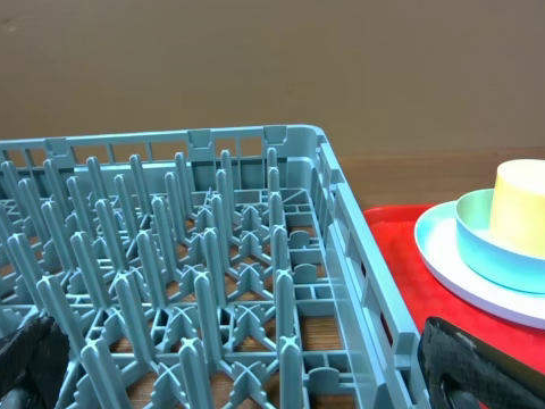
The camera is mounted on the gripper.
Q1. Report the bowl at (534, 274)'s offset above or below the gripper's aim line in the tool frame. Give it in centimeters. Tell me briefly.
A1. Move 11 cm down.

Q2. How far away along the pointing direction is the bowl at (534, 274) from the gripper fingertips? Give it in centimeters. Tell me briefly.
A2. Roughly 17 cm.

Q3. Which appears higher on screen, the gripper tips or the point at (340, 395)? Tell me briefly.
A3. The gripper tips are higher in the picture.

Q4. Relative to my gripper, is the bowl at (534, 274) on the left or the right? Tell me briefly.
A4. Right.

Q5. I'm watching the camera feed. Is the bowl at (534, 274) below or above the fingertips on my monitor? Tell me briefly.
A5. In the image, the bowl at (534, 274) is above the fingertips.

